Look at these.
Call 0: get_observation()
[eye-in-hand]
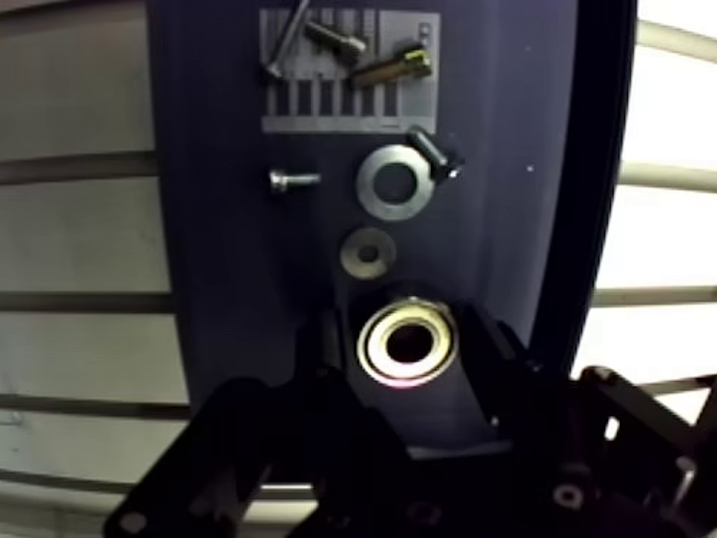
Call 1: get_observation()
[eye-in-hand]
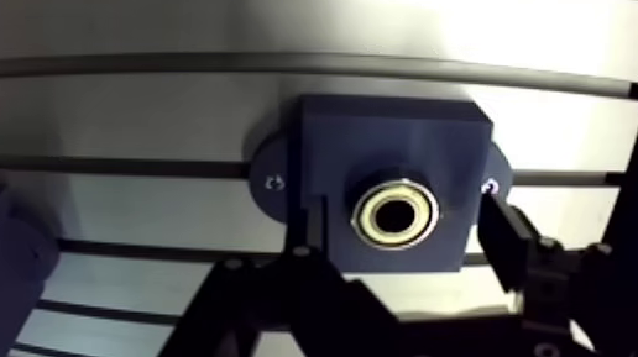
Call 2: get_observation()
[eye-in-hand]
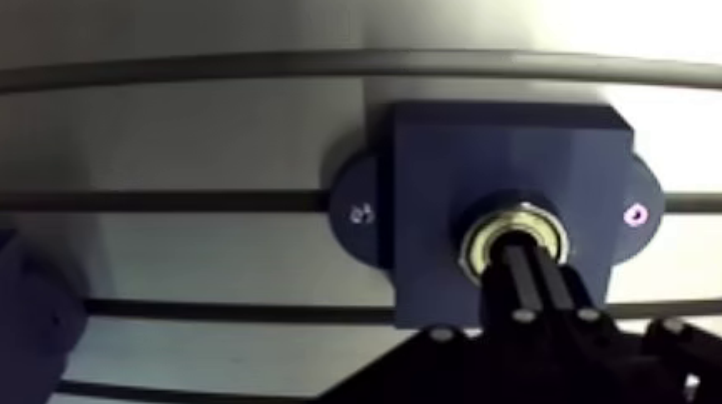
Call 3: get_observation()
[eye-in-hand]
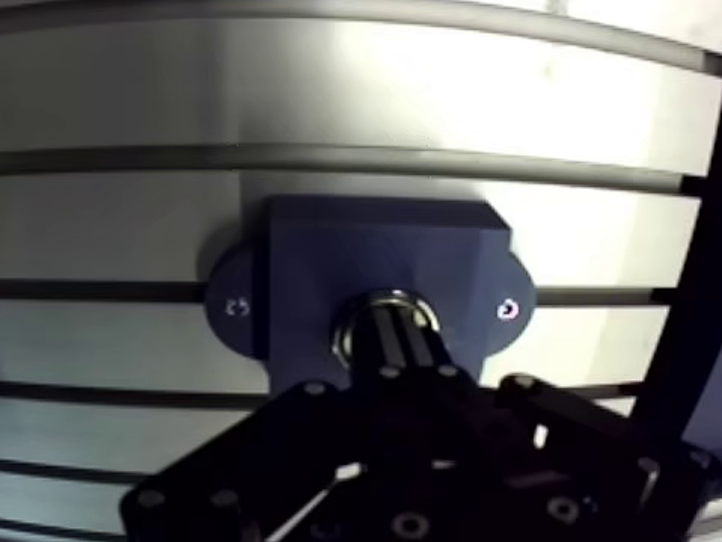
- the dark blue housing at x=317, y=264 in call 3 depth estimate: 17.4 cm
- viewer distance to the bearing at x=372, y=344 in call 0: 17.6 cm
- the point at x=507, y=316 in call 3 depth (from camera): 20.8 cm
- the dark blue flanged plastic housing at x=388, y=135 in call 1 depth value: 17.7 cm
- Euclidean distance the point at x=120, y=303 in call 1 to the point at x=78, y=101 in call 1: 12.2 cm
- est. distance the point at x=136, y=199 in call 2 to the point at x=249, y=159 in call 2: 5.4 cm
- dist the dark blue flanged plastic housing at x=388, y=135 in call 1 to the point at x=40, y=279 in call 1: 20.5 cm
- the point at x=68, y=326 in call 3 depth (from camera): 20.0 cm
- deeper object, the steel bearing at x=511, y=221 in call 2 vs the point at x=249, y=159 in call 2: the point at x=249, y=159 in call 2
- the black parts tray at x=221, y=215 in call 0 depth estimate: 16.3 cm
